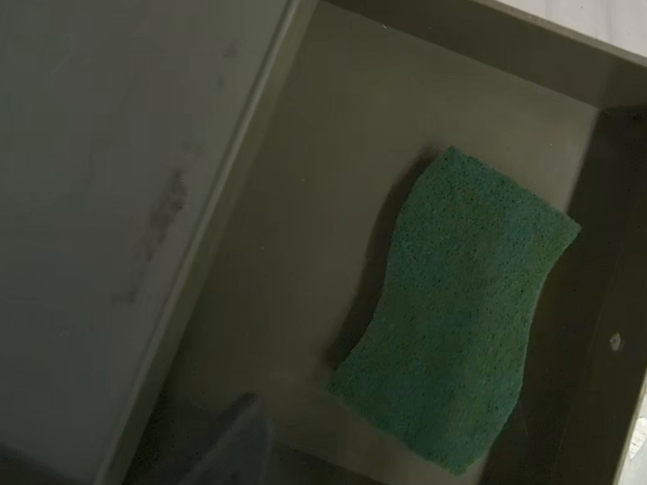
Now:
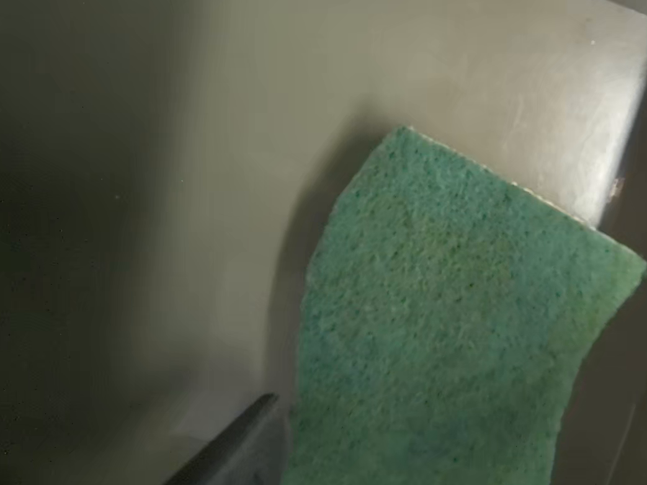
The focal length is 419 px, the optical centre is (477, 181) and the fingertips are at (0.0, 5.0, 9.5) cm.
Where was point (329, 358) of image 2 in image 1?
[405, 264]
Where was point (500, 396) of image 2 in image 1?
[497, 294]
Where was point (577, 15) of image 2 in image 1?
[554, 104]
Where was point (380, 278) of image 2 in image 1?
[435, 221]
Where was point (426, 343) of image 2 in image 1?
[457, 258]
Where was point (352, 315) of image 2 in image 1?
[419, 240]
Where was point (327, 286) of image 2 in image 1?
[407, 224]
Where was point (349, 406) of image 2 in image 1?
[413, 293]
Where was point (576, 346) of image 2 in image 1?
[541, 268]
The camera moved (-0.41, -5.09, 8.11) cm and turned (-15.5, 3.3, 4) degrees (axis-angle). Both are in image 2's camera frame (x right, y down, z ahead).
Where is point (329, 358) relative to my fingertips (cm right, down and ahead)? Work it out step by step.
In image 1: (405, 264)
Lens distortion: small
With the camera's turn undone = (405, 264) rotated by (15.5, -3.3, -4) degrees = (383, 155)
Parallax in y = 155 - 358 = -203 px
Pixels from centre = 155 - 181 = -26 px
Depth = (focal length × move down - pixels from centre × move ahead) / parallax = (419 × (-5.09) - (-26) × 8.11) / (-203) = (-2132.71 - (-210.86)) / (-203) = -1921.85 / (-203) = 9.5 cm
Right of the camera ≈ -3.3 cm
Down from the camera ≈ 3.7 cm
From the fingertips = (right, down, depth) - fingertips = (-3.3, 3.7, 9.5) - (0.0, 5.0, 9.5) = (-3.3, -1.3, 0.0) cm
If I closed now, would that point be between the fingertips? maybe
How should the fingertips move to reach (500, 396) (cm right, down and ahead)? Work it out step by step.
In image 1: (497, 294)
Lens distortion: small
With the camera's turn undone = (497, 294) rotated by (15.5, -3.3, -4) degrees = (476, 177)
Parallax in y = 177 - 396 = -219 px
Pixels from centre = 177 - 181 = -4 px
Depth = (focal length × move down - pixels from centre × move ahead) / parallax = (419 × (-5.09) - (-4) × 8.11) / (-219) = (-2132.71 - (-32.44)) / (-219) = -2100.27 / (-219) = 9.6 cm
Right of the camera ≈ 0.5 cm
Down from the camera ≈ 4.6 cm
From the fingertips = (right, down, depth) - fingertips = (0.5, 4.6, 9.6) - (0.0, 5.0, 9.5) = (0.5, -0.4, 0.1) cm
If I closed now, would that point be between the fingertips? yes
